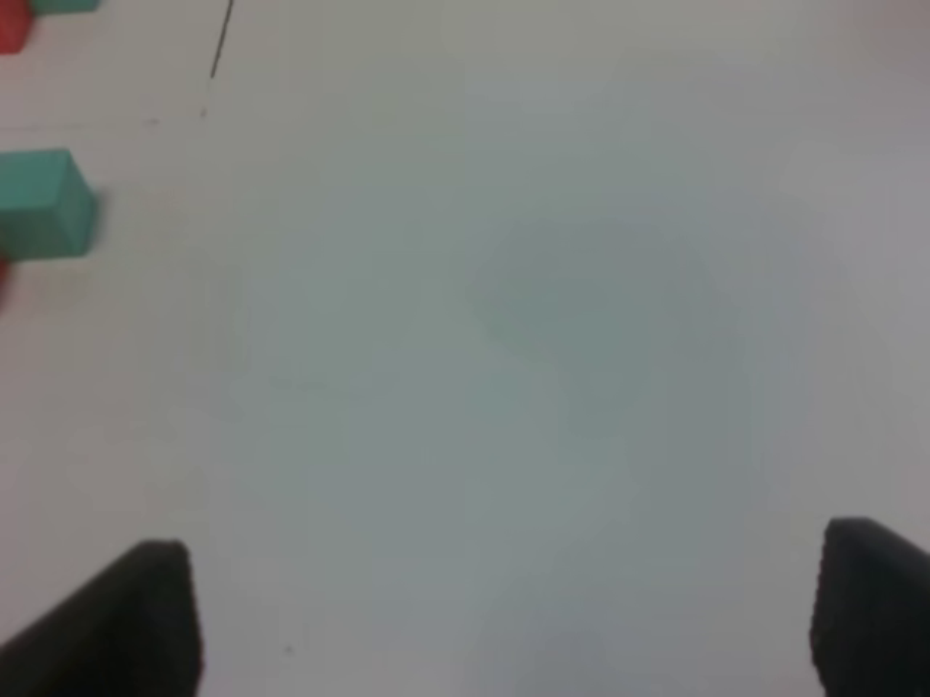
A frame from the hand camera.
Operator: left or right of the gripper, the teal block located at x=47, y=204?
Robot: Left.
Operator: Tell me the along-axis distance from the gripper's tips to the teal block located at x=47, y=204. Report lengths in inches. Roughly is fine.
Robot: ~13 in.
